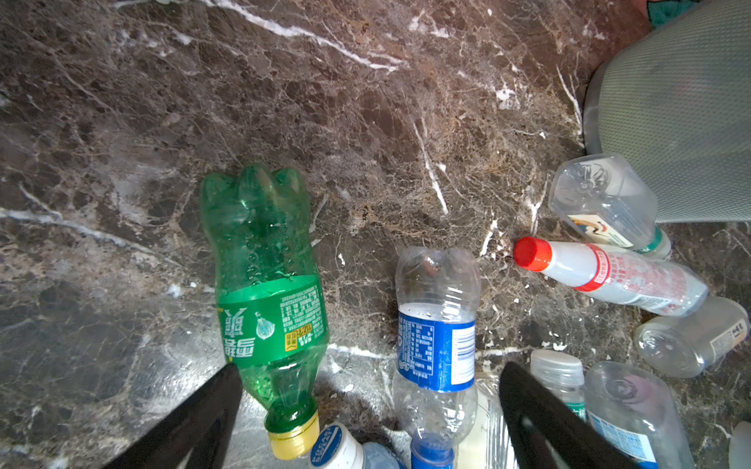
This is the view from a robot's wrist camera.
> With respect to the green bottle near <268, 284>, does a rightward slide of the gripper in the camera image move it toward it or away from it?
Away from it.
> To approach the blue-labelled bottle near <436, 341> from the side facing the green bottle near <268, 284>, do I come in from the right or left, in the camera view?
Left.
